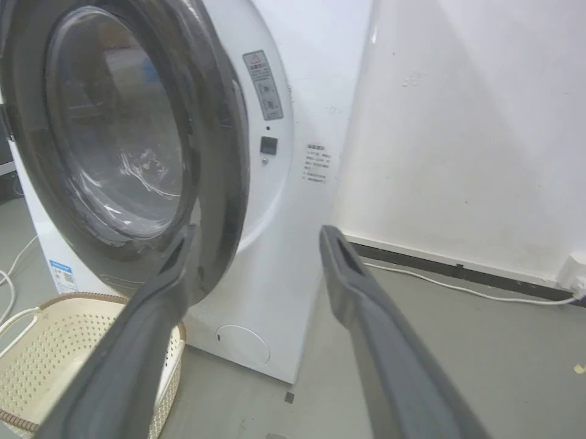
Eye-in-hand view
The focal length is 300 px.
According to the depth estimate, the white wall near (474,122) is 798 mm from the camera.
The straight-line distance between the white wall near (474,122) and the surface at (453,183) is 164 mm.
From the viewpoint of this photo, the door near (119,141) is 458 mm away.
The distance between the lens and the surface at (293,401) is 593 mm.
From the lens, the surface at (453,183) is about 873 mm away.
